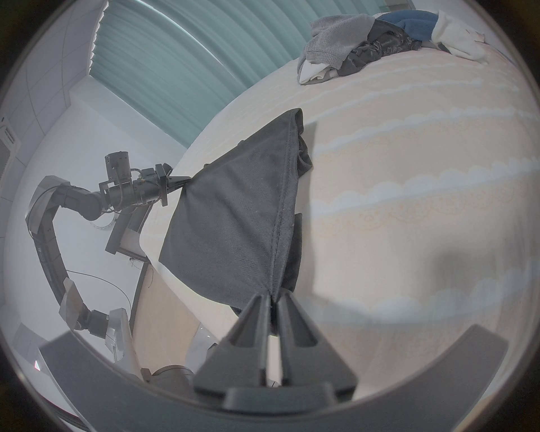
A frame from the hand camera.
Along the camera's viewing axis, point <193, 109> is 158 cm out.
The direct distance between point <183, 98> and point <193, 109> works out to 22 cm.
The camera sees point <233, 134> at a depth of 39 cm.
The actual distance between point <233, 134> and point <227, 161> is close to 22 cm.
